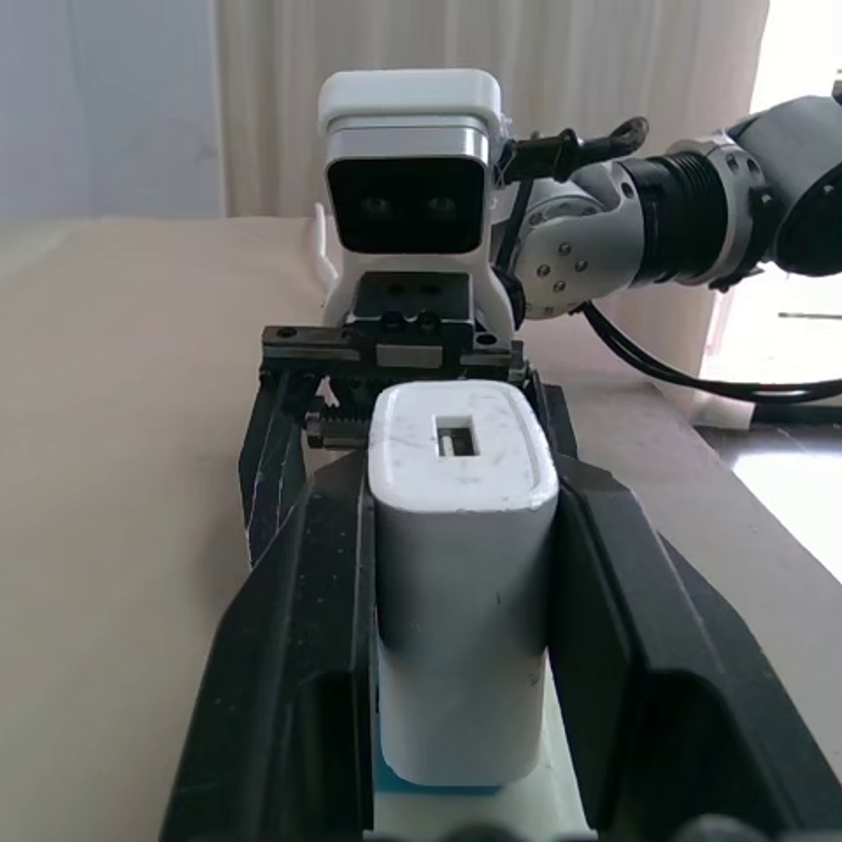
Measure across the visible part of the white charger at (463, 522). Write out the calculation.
Real size: about 5.7 cm
Edge pixels: (463, 381), (463, 784)
Size in the image = 784 - 381 = 403 px
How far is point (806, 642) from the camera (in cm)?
17.4
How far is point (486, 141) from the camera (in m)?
0.171
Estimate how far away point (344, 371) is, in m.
0.196
